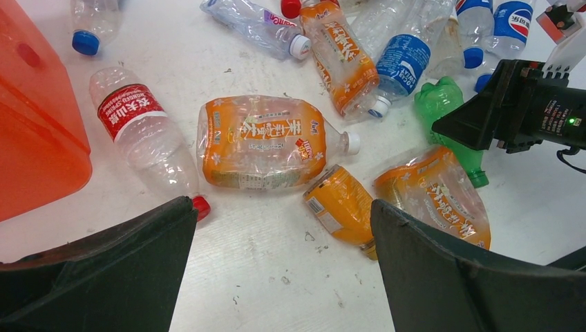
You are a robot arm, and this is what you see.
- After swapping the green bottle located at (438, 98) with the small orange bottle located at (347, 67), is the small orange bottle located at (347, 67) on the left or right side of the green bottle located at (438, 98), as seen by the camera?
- Right
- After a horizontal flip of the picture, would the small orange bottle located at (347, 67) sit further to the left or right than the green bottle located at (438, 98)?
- Right
